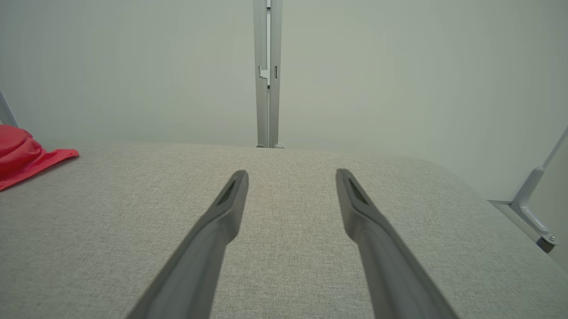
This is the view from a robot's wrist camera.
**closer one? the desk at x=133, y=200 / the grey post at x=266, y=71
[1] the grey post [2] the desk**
2

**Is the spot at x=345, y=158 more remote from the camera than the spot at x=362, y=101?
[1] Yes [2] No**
2

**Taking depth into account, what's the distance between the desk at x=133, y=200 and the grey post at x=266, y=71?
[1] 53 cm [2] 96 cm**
1

